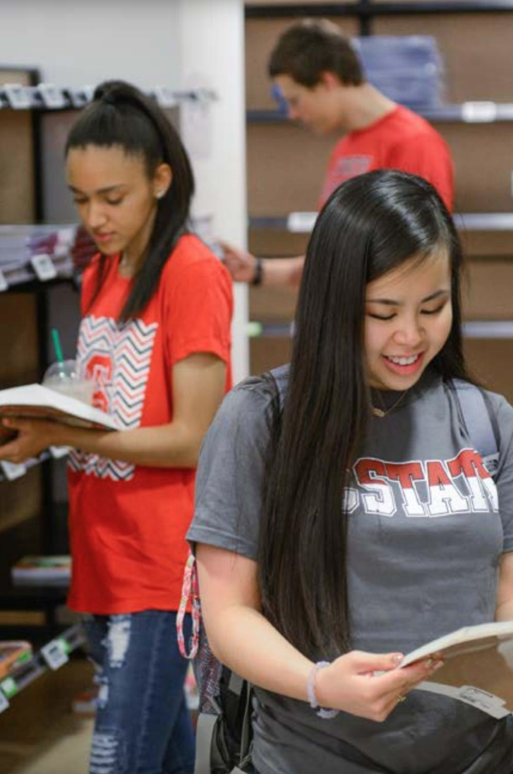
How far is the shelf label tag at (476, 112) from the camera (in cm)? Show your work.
Endpoints: (460, 112), (497, 111)
Real size ≈ 14.6 cm
Size in pixels = √((497 - 460)² + (112 - 111)²) = 37 px
Focal length ≈ 2070 px
Depth = focal length · real size / size in pixels = 2070 · 14.6 / 37 = 816.8 cm
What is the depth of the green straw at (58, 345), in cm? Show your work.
Endpoints: (54, 327), (60, 362)
Real size ≈ 7.2 cm
Size in pixels = √((60 - 54)² + (362 - 327)²) = 36 px
Depth = focal length · real size / size in pixels = 2070 · 7.2 / 36 = 414.0 cm
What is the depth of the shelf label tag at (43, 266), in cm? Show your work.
Endpoints: (37, 254), (50, 280)
Real size ≈ 6.8 cm
Size in pixels = √((50 - 37)² + (280 - 254)²) = 29 px
Depth = focal length · real size / size in pixels = 2070 · 6.8 / 29 = 485.4 cm
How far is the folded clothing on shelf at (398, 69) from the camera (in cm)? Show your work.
Endpoints: (363, 70), (443, 70)
Real size ≈ 31.8 cm
Size in pixels = 443 - 363 = 80 px
Depth = focal length · real size / size in pixels = 2070 · 31.8 / 80 = 822.8 cm
